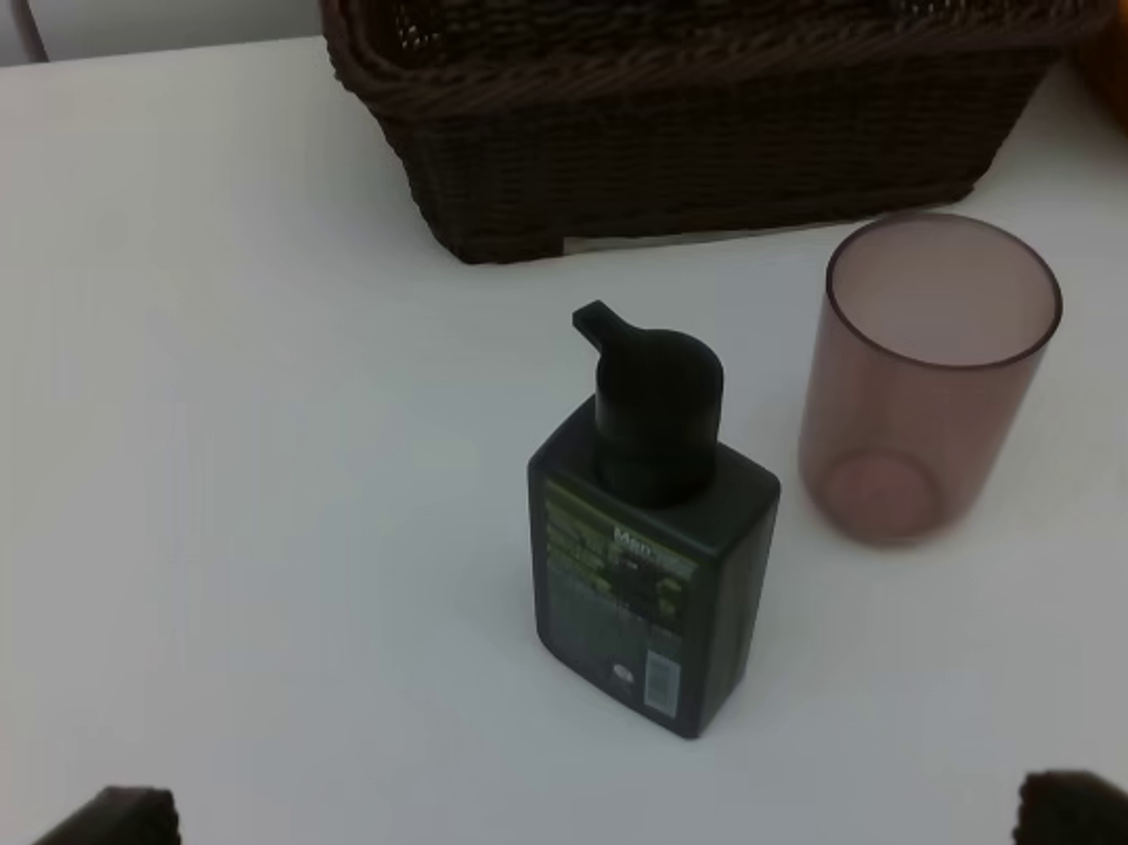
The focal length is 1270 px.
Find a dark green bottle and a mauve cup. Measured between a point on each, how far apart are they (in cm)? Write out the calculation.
Dark green bottle: at (653, 548), depth ~ 32.8 cm
Mauve cup: at (925, 378), depth ~ 36.2 cm
Gap in the image plane ~ 9.3 cm
Depth gap = 36.2 - 32.8 = 3.4 cm
Total distance = sqrt(gap in the image plane**2 + depth gap**2) = sqrt(9.3**2 + 3.4**2) = 9.9 cm
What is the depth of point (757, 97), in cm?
47.2
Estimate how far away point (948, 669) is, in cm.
41.4
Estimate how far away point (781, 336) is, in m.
0.511
